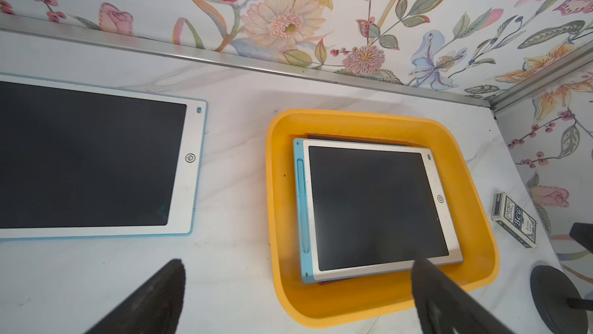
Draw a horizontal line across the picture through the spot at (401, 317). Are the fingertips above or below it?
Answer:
In the picture, the fingertips are above the spot at (401, 317).
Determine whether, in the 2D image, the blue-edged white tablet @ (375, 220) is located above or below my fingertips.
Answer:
In the 2D image, the blue-edged white tablet @ (375, 220) is above the fingertips.
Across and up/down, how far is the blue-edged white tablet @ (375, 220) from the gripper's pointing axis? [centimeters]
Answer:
In the tool frame, pointing the fingers straight at the blue-edged white tablet @ (375, 220) calls for a shift of 11.8 cm to the right and 17.9 cm down.
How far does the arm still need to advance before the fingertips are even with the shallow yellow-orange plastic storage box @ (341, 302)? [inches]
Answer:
It's 4.1 in.
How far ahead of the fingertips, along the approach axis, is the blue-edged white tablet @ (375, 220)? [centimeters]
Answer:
Roughly 20.9 cm ahead of the tips.
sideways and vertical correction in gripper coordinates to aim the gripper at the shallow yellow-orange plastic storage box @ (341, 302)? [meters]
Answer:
Move the gripper 0.049 m to the right and 0.199 m down.
